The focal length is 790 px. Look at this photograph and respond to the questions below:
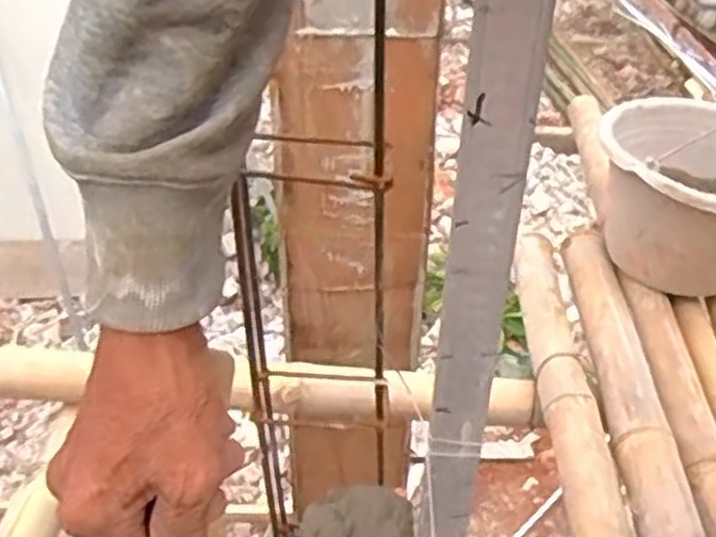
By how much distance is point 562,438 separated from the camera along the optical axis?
2.961ft

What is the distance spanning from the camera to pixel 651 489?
85.3 cm

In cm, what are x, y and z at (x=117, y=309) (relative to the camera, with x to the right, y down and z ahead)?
(-10.2, 1.8, 34.7)

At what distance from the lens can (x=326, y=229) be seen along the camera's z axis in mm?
1930

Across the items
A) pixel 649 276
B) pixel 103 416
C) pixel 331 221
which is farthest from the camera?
pixel 331 221

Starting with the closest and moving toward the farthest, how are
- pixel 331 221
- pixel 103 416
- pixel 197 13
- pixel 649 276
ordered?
1. pixel 197 13
2. pixel 103 416
3. pixel 649 276
4. pixel 331 221

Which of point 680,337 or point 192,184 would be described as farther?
point 680,337

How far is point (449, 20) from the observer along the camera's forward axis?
5.272 feet

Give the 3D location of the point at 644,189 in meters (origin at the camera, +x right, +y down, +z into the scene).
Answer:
(0.393, -0.109, 1.064)

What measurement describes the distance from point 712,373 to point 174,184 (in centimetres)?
89.9

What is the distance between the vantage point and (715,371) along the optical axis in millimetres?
1030

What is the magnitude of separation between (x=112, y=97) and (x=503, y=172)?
0.193 meters

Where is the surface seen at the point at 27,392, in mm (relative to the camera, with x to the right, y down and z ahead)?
(-440, 166, 1091)

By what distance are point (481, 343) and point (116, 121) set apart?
255mm

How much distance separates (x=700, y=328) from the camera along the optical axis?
1087 mm

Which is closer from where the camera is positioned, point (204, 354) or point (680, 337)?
point (204, 354)

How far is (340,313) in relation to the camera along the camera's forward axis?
6.784ft

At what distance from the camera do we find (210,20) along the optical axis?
1.023 feet

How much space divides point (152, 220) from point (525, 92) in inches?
7.31

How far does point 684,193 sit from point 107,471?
850 mm

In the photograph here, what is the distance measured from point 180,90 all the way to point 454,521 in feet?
1.325

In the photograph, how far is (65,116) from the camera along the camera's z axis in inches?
13.62
